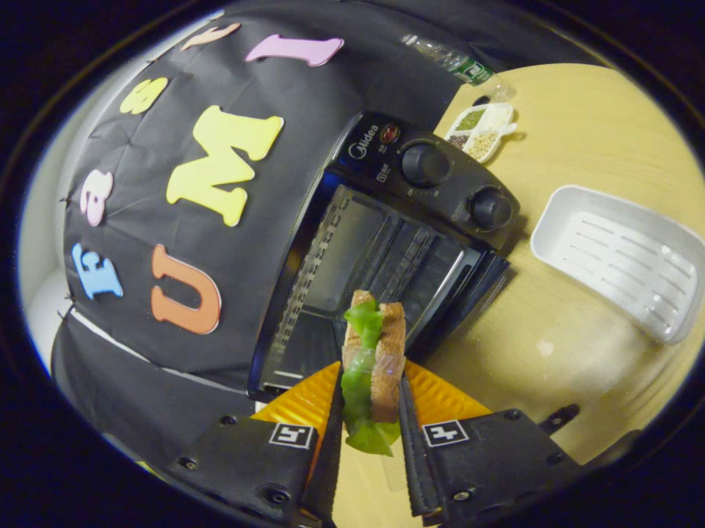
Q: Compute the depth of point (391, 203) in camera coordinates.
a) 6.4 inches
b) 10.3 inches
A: a)
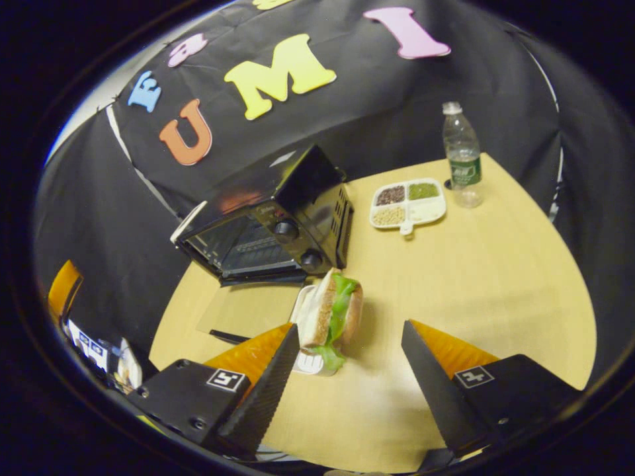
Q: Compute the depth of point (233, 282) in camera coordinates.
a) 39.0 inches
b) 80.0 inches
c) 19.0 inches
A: c)
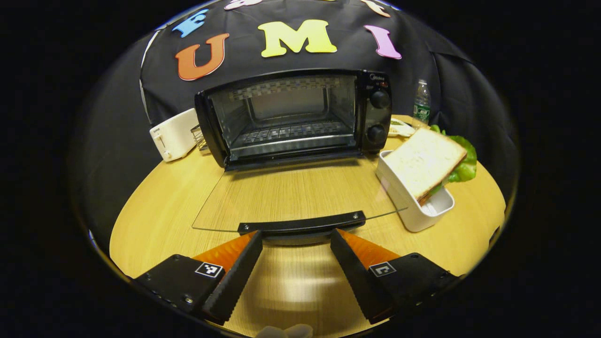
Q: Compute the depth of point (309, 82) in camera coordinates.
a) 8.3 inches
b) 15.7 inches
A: a)
